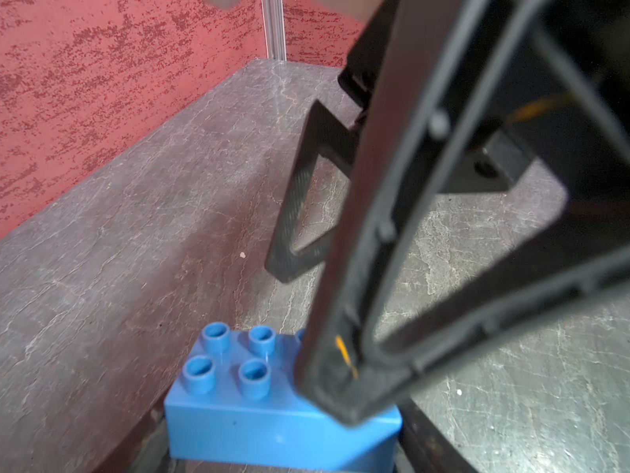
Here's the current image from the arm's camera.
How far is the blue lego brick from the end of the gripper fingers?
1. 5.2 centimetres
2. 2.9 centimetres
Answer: 2.
